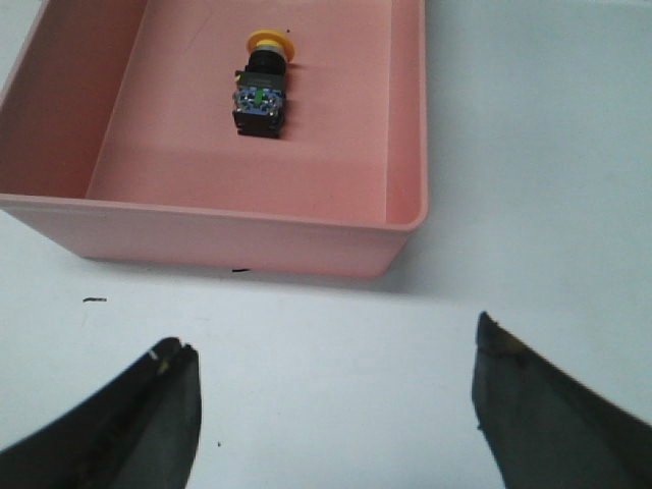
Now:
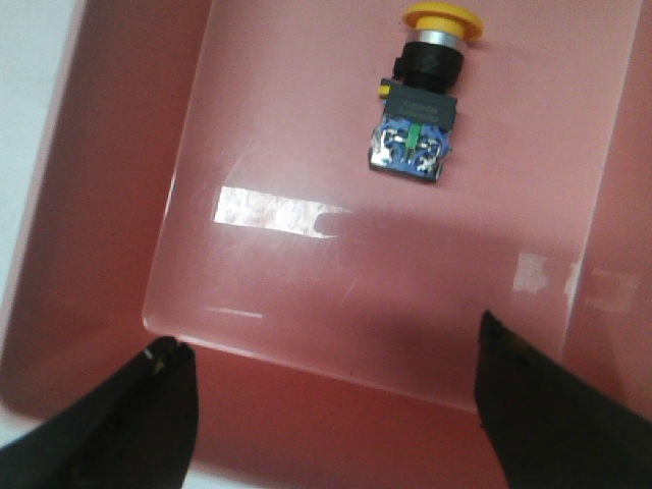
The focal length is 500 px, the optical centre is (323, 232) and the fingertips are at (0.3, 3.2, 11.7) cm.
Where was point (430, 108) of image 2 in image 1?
[268, 80]
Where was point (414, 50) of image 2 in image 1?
[254, 55]
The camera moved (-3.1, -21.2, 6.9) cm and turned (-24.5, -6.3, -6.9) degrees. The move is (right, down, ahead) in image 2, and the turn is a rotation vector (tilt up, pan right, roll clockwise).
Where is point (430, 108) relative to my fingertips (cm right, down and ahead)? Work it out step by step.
Same point in image 1: (268, 80)
Lens distortion: small
With the camera's turn undone = (268, 80) rotated by (24.5, 6.3, 6.9) degrees = (356, -211)
Shift in y = -211 − 108 = -319 px
Pixels from centre = -211 − 232 = -443 px
Depth = (focal length × move down − pixels from centre × move ahead) ÷ shift = (500 × (-21.2) − (-443) × 6.9) ÷ (-319) = (-10600 − (-3056.7)) ÷ (-319) = -7543.3 ÷ (-319) = 23.6 cm
Right of the camera = (x − centre x) × depth ÷ focal length = (430 − 323) × 23.6 ÷ 500 = 5.1 cm
Down from the camera = (y − centre y) × depth ÷ focal length = (108 − 232) × 23.6 ÷ 500 = -5.9 cm
Offset = (right, down, depth) − fingertips = (5.1, -5.9, 23.6) − (0.3, 3.2, 11.7) = (4.8, -9.1, 11.9) cm
Between the fingers? no
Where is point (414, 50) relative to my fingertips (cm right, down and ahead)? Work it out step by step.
Same point in image 1: (254, 55)
Lens distortion: small
With the camera's turn undone = (254, 55) rotated by (24.5, 6.3, 6.9) degrees = (341, -254)
Shift in y = -254 − 50 = -304 px
Pixels from centre = -254 − 232 = -486 px
Depth = (focal length × move down − pixels from centre × move ahead) ÷ shift = (500 × (-21.2) − (-486) × 6.9) ÷ (-304) = (-10600 − (-3353.4)) ÷ (-304) = -7246.6 ÷ (-304) = 23.8 cm
Right of the camera = (x − centre x) × depth ÷ focal length = (414 − 323) × 23.8 ÷ 500 = 4.3 cm
Down from the camera = (y − centre y) × depth ÷ focal length = (50 − 232) × 23.8 ÷ 500 = -8.7 cm
Offset = (right, down, depth) − fingertips = (4.3, -8.7, 23.8) − (0.3, 3.2, 11.7) = (4.0, -11.9, 12.1) cm
Between the fingers? no
